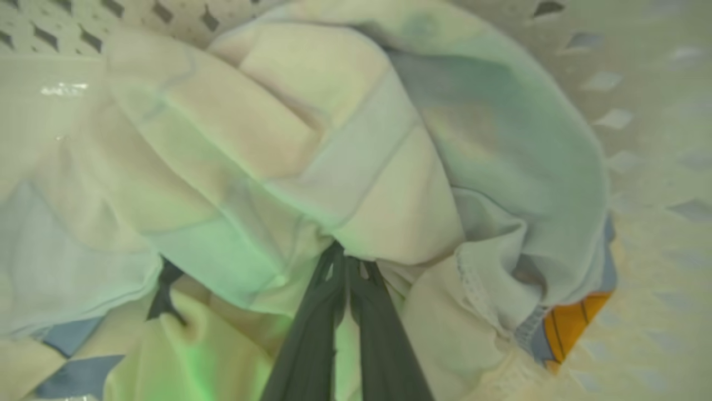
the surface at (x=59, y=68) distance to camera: 8.1 centimeters.
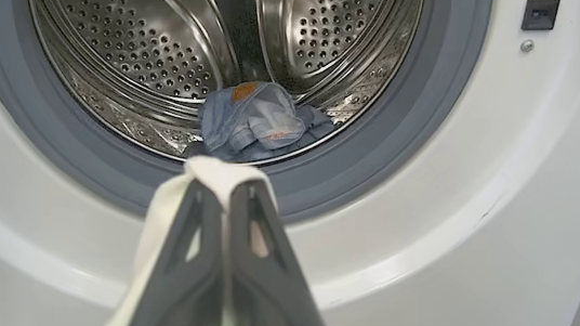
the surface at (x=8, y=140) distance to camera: 35.2 centimeters.
